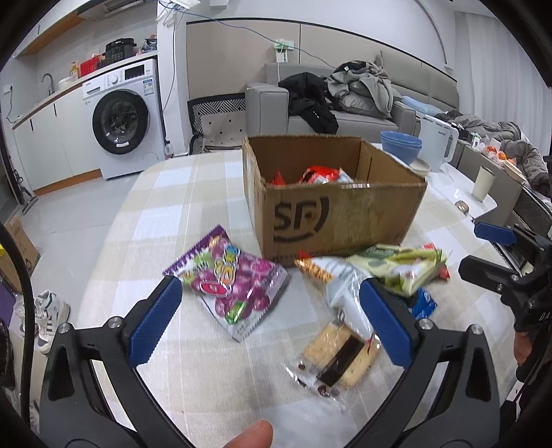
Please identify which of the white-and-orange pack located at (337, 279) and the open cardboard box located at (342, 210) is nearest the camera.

The white-and-orange pack.

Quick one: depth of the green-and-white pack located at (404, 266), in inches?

7.5 inches.

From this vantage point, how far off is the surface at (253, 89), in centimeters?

155.4 centimeters.

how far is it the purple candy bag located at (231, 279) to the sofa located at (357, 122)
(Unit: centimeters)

188.5 centimeters.

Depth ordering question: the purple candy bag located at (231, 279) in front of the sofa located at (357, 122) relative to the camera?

Yes.

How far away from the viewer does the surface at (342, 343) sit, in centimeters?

19.3 centimeters.

